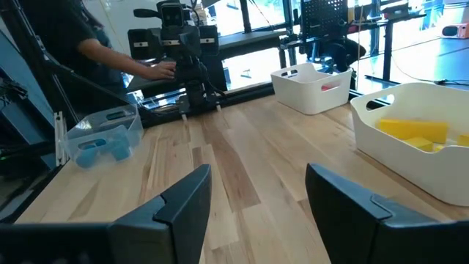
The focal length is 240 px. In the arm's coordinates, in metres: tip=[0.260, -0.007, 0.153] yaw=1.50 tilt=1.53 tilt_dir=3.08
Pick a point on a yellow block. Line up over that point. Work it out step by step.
Yellow block: at (404, 129)
Where the gripper would land: below the image
Offset right in the image ≈ 0.237 m
Offset up in the image ≈ 0.266 m
Image right, in the arm's axes = (cos(yaw), sin(yaw)) = (cos(1.50), sin(1.50)) = (0.071, 0.997)
Image up, in the arm's axes = (-sin(yaw), cos(yaw)) = (-0.997, 0.071)
Move = offset right × image right + offset up × image up = 0.237 × (0.071, 0.997) + 0.266 × (-0.997, 0.071) = (-0.248, 0.255) m
New position = tip + move = (0.260, -0.007) + (-0.248, 0.255) = (0.012, 0.248) m
Distance to move = √((-0.248)² + 0.255²) = 0.356 m
Already lined up (within 0.02 m)? 0.356 ≥ 0.02, so no
